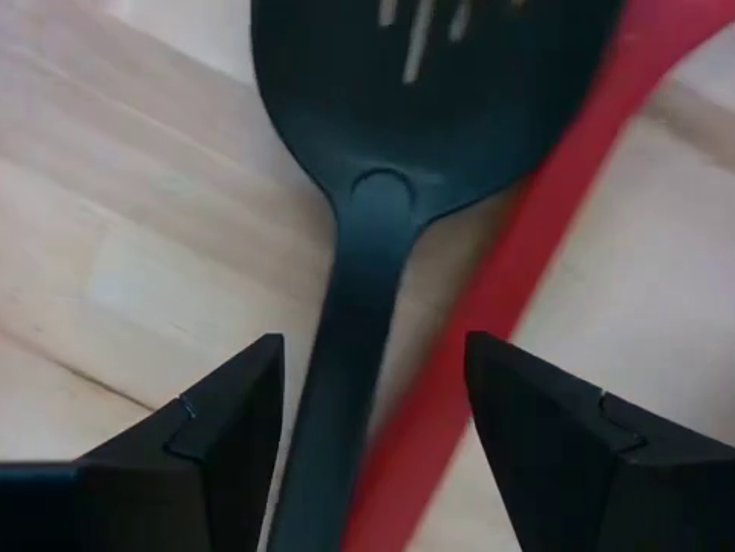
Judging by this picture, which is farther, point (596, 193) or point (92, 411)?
point (92, 411)

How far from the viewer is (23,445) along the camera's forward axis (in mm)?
150

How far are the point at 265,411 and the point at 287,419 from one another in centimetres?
5.8

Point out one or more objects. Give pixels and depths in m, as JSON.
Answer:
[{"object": "black slotted spoon", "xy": [378, 230], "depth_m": 0.113}]

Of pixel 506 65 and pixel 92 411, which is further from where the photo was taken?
pixel 92 411

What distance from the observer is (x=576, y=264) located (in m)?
0.130

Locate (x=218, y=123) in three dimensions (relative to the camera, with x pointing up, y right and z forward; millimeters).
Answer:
(38, -37, 121)

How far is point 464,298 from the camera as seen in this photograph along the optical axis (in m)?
0.132

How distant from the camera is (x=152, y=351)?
0.458ft

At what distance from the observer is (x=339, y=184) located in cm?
11.0

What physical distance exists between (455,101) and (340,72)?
0.026 m

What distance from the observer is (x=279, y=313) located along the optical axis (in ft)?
0.444

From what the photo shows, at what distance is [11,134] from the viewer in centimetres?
12.2

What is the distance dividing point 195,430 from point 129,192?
0.085 m

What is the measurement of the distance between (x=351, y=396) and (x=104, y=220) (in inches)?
3.13

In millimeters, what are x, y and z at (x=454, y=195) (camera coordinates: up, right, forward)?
(18, 19, 112)

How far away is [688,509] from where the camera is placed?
5.3cm
